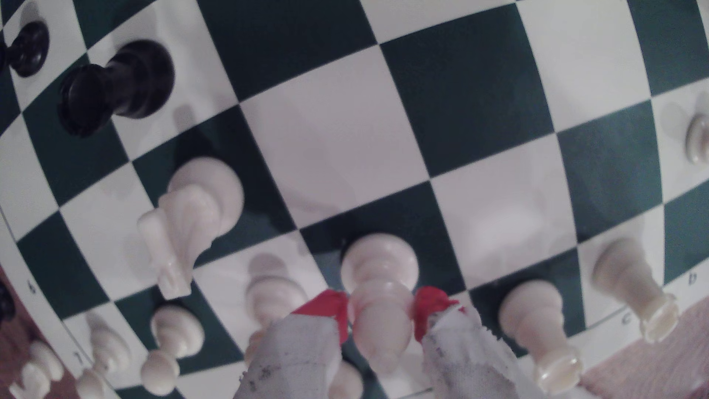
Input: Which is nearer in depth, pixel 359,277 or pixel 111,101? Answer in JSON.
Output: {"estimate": "pixel 111,101"}
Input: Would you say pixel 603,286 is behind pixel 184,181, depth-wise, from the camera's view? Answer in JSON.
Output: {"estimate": true}
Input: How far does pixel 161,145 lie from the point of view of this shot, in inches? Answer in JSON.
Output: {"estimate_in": 4.2}
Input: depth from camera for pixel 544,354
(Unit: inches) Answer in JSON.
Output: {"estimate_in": 4.2}
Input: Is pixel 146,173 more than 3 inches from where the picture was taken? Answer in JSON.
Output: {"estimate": true}
